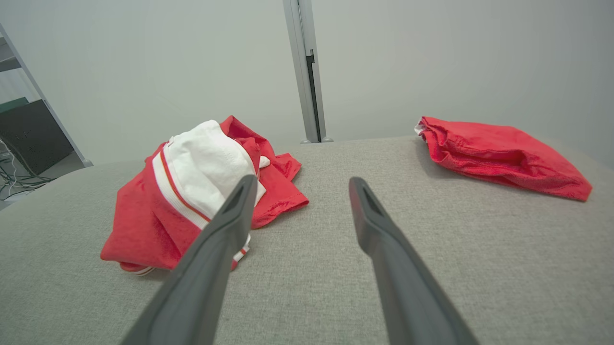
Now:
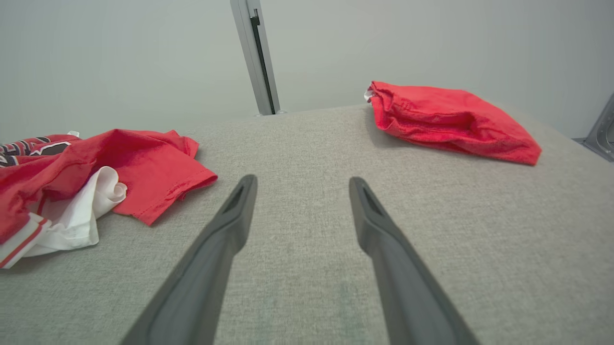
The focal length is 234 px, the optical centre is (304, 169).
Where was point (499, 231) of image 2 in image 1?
[551, 259]
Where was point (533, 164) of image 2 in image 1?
[584, 200]
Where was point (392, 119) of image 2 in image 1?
[446, 153]
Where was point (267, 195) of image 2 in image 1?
[334, 213]
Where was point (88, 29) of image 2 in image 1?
[170, 64]
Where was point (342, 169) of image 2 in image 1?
[399, 195]
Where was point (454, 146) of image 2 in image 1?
[506, 180]
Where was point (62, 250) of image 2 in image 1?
hidden
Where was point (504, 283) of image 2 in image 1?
[556, 303]
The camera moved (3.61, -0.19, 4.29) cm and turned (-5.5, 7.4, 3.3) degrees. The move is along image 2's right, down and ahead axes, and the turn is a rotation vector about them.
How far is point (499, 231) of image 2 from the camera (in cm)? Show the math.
Same point in image 1: (551, 259)
Lens distortion: too large to triangulate
Estimated depth ≈ 16.5 cm
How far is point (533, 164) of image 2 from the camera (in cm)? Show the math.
Same point in image 1: (584, 200)
Lens distortion: too large to triangulate
Estimated depth ≈ 21.3 cm
